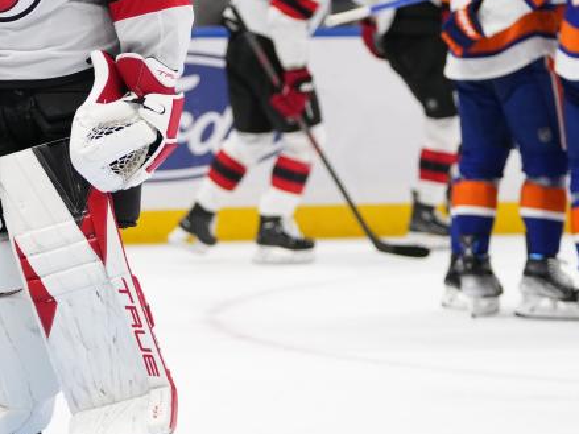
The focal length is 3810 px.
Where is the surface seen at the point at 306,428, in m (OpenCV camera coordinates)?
(0.03, 0.43, 7.77)

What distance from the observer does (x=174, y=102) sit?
6.31 metres

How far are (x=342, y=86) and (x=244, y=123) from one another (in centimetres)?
120

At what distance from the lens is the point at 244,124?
14.1m

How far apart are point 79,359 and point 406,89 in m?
8.97

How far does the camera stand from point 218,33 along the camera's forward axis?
1505cm

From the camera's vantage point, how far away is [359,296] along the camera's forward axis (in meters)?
12.2

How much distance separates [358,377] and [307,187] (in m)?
6.18

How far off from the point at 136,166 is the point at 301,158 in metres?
7.80

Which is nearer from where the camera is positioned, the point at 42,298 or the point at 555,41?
the point at 42,298

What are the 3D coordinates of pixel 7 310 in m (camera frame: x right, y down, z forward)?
(-0.47, 0.16, 6.41)

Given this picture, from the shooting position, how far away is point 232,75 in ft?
46.3

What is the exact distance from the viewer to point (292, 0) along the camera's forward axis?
1368cm

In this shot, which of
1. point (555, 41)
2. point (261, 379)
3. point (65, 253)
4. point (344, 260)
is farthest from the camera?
point (344, 260)

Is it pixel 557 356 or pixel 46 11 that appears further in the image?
pixel 557 356

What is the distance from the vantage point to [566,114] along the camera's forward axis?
34.7ft

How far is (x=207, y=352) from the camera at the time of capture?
9.89 meters

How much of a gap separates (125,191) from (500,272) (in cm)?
677

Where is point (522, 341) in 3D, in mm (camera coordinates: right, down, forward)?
(625, 332, 10218)

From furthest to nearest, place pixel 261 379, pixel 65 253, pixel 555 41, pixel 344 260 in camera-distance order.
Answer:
pixel 344 260, pixel 555 41, pixel 261 379, pixel 65 253

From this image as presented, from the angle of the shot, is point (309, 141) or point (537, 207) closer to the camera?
point (537, 207)

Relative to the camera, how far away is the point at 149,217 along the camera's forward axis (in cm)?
1500

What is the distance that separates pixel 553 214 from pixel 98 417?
15.5 ft
